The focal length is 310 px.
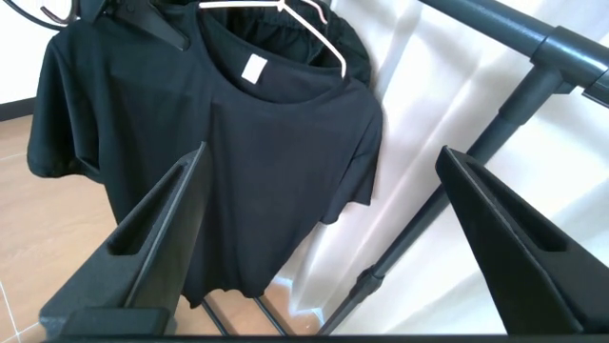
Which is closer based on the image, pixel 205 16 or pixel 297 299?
pixel 205 16

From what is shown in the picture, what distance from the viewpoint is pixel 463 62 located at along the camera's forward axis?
0.445 meters

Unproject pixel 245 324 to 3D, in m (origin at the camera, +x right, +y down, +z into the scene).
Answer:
(-0.205, 0.546, 1.099)

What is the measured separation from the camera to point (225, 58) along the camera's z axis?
460 mm

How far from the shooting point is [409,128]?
21.26 inches

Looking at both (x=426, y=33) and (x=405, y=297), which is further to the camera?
(x=405, y=297)

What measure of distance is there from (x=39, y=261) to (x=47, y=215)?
0.604ft

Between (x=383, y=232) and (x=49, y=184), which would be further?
(x=49, y=184)

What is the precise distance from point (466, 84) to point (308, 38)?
0.256 m

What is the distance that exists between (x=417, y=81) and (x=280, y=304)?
3.260ft

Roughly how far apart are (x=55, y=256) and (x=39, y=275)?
0.071 meters

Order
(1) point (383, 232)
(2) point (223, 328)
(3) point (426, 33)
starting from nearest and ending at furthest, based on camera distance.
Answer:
(3) point (426, 33)
(1) point (383, 232)
(2) point (223, 328)

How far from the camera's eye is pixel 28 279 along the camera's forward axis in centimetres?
99.2

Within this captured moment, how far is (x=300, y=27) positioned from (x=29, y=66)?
1466mm

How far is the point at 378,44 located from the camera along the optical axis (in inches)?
19.01

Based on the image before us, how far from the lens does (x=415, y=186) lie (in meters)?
0.603

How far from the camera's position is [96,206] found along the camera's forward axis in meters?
1.204

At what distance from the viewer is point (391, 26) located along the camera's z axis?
0.455 metres

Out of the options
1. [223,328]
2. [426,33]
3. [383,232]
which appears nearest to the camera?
[426,33]

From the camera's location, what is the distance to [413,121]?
0.530 m

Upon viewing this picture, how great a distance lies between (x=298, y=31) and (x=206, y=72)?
0.519ft

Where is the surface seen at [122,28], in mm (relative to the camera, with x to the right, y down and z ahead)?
(-252, -202, 421)

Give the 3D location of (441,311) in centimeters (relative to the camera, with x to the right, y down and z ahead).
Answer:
(33.4, 33.4, 73.3)
